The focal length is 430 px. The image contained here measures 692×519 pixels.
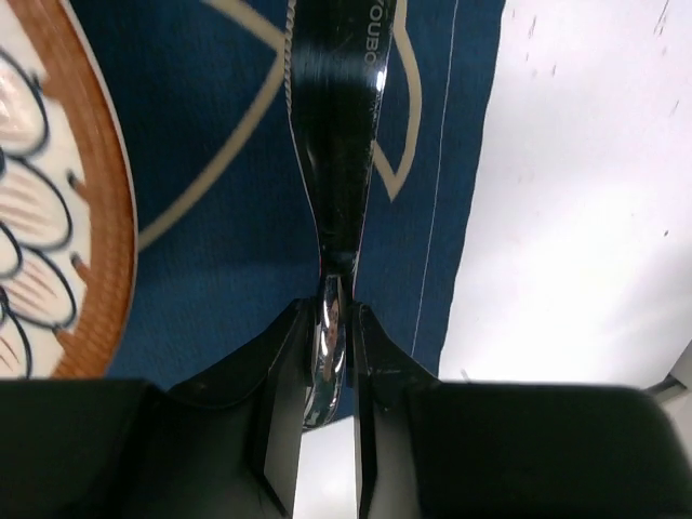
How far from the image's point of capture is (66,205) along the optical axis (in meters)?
0.098

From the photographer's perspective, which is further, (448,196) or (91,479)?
(448,196)

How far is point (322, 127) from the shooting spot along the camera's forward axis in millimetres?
100

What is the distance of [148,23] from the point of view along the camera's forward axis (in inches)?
4.19

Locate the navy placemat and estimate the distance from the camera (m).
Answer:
(217, 162), 0.132 m

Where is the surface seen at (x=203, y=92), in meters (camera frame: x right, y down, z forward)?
(-0.040, -0.049, 0.120)

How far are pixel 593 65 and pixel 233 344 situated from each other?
7.45 inches

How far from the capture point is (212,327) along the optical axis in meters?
0.164

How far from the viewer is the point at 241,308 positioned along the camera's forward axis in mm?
165

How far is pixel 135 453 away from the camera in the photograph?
3.4cm

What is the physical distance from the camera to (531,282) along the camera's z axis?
245 millimetres

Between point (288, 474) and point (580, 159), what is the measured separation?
194 mm

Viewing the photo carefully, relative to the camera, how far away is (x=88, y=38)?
0.103 metres

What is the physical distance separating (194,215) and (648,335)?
1.284 feet

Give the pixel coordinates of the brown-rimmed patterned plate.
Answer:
(43, 195)

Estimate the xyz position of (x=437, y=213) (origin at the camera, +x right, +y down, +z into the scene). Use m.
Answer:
(0.038, -0.021, 0.178)

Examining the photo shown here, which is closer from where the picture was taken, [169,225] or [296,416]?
[296,416]

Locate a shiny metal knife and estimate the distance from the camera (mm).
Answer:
(335, 130), 101 mm

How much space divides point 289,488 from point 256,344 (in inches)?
1.31

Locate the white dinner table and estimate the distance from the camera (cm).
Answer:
(585, 216), 23.2 cm
